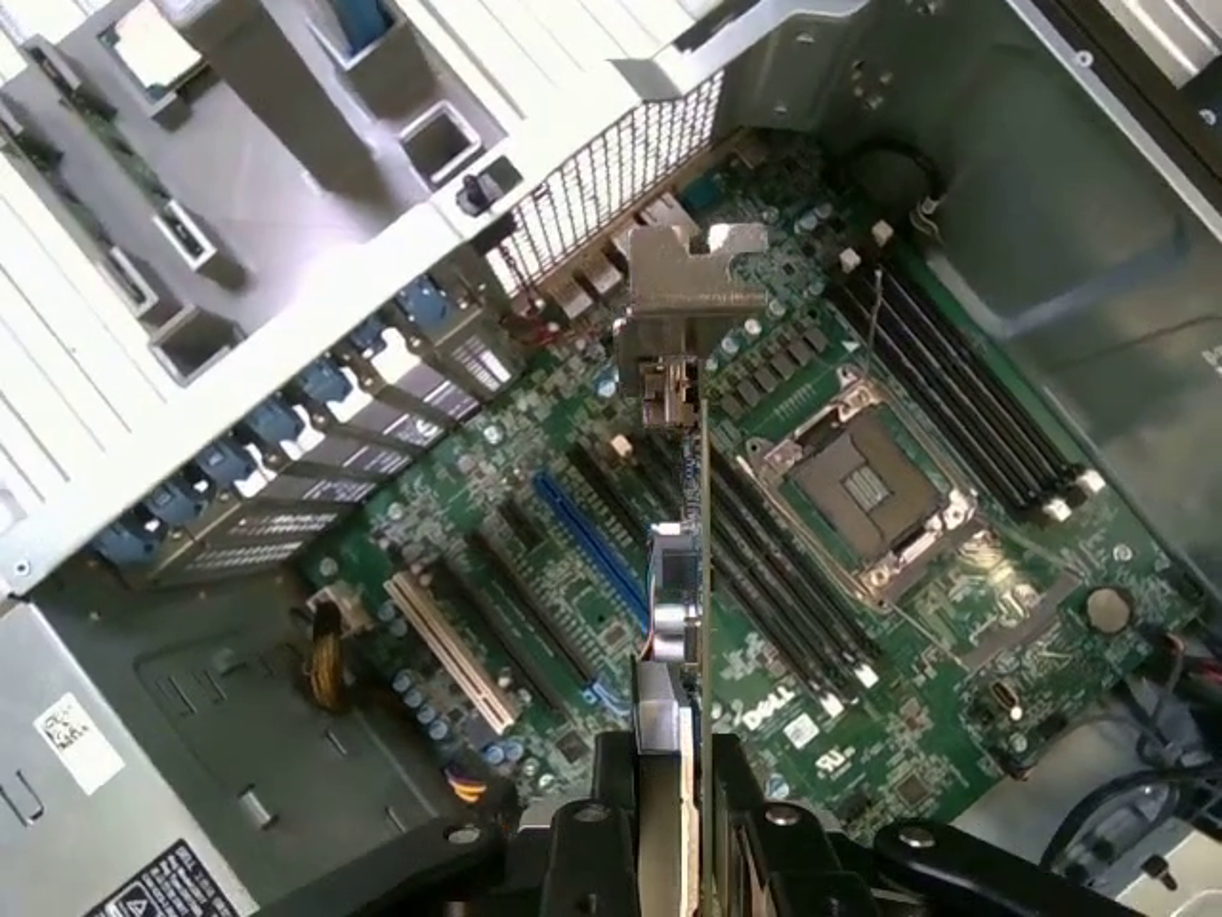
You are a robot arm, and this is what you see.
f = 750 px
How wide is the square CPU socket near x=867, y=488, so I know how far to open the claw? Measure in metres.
It measures about 0.057 metres.
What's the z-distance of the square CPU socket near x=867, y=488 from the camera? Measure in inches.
About 13.8 inches from the camera.
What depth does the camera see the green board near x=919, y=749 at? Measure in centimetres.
Depth: 33.9 centimetres.
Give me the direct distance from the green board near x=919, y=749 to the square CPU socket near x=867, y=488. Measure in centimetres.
Straight line: 12.1 centimetres.
